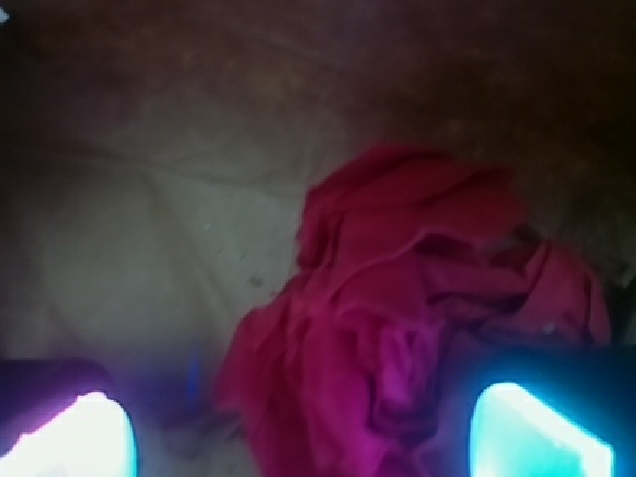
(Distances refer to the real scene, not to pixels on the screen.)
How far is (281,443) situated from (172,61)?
7.6 centimetres

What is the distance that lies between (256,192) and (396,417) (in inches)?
2.33

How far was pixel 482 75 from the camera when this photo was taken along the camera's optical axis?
8.7 cm

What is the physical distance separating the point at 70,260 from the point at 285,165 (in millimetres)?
52

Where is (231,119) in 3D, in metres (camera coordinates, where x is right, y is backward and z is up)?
(-0.019, -0.103, 0.026)

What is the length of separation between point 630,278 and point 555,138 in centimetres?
3.3

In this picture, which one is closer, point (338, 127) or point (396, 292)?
point (396, 292)

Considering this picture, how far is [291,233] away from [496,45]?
5.7 centimetres

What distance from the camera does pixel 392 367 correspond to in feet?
0.229

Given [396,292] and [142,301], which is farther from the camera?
[142,301]

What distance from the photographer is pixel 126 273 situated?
0.101 metres

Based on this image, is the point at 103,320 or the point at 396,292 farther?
the point at 103,320

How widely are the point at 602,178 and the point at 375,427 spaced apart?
2.65 inches

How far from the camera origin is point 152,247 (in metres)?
0.103

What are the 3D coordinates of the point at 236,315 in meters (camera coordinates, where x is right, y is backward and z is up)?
(-0.018, -0.105, -0.017)

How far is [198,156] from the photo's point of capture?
10.5 cm

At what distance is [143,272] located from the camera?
4.01 inches

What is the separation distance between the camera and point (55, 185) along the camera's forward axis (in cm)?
9.9

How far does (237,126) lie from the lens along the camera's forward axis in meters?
0.104

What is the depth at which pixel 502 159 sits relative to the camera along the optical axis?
10.1cm

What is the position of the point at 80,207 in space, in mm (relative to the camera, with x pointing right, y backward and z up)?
(-52, -100, 7)
